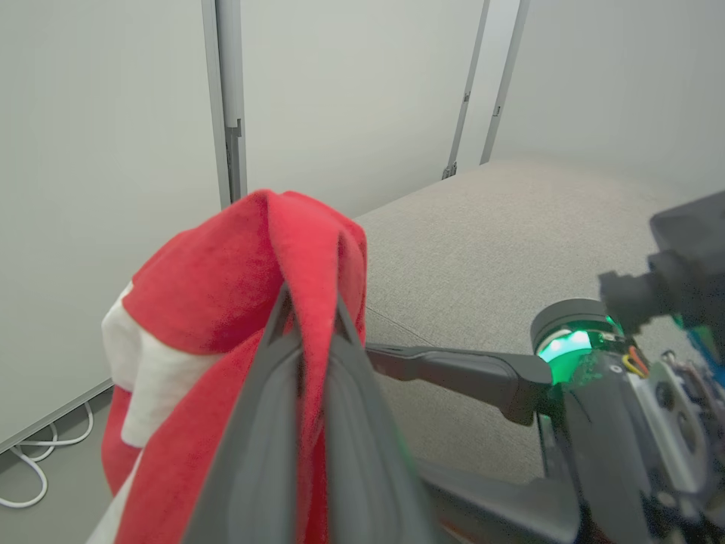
How far does the camera sit from the point at <430, 47>?
a. 173.9 cm
b. 106.9 cm
b.
For the point at <116, 149> and the point at <390, 138>, which is farther from the camera?
a. the point at <116, 149>
b. the point at <390, 138>
b.
Roughly how far is the point at <1, 362> from the point at <430, 47> in the actual scene?
a. 224.2 cm
b. 410.6 cm
c. 751.9 cm
d. 122.5 cm
d.
